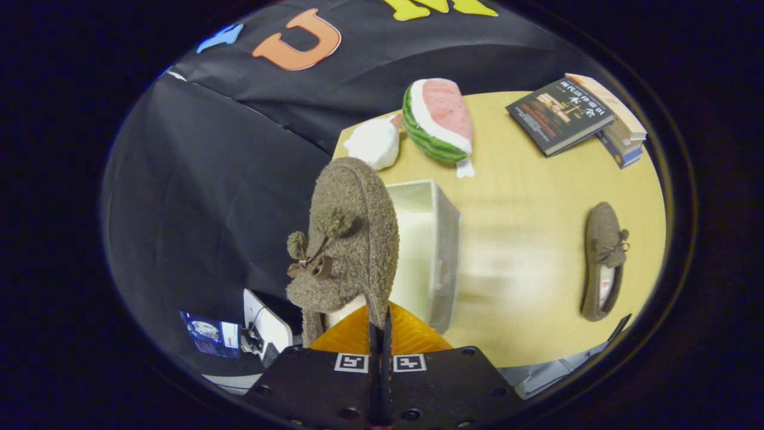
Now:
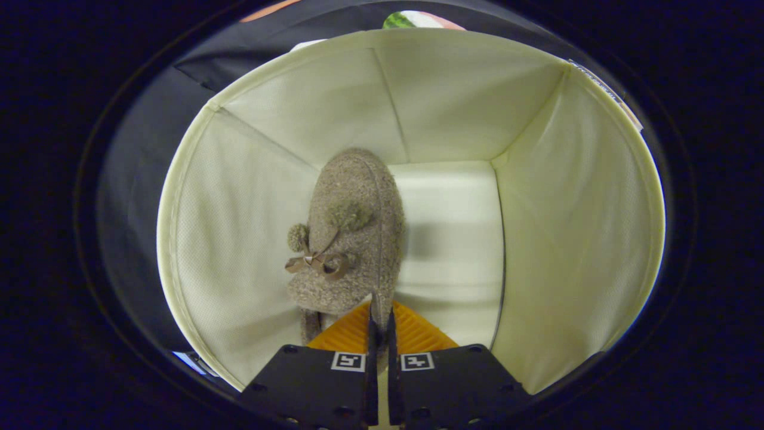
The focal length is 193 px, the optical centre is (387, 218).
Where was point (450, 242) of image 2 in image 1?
[431, 250]
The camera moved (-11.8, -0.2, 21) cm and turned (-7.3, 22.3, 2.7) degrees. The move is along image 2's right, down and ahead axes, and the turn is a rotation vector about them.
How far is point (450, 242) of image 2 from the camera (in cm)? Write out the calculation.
Same point in image 1: (431, 250)
Lens distortion: small
Corrected for the turn = (431, 250) rotated by (7.3, -22.3, -2.7) degrees = (356, 224)
Shift in x = 356 - 450 = -94 px
Pixels from centre = 356 - 387 = -31 px
Depth = (focal length * move right - pixels from centre * move ahead) / shift = (193 * (-11.8) - (-31) * 21) / (-94) = (-2277.4 - (-651)) / (-94) = -1626.4 / (-94) = 17.3 cm
